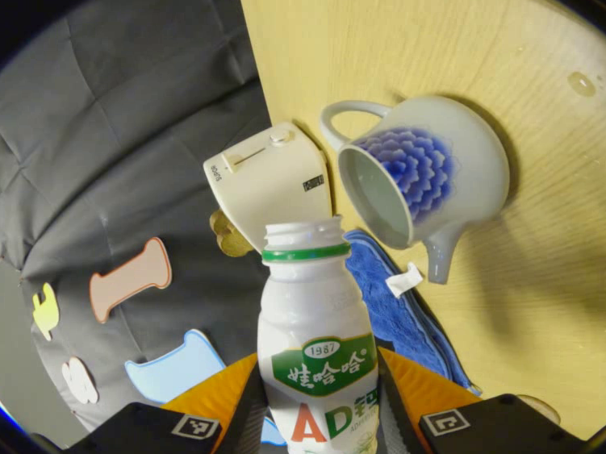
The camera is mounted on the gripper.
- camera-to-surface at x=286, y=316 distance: 3.7 inches
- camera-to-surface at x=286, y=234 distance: 3.9 inches
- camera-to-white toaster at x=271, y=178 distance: 13.4 inches
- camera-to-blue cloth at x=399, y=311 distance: 11.3 inches
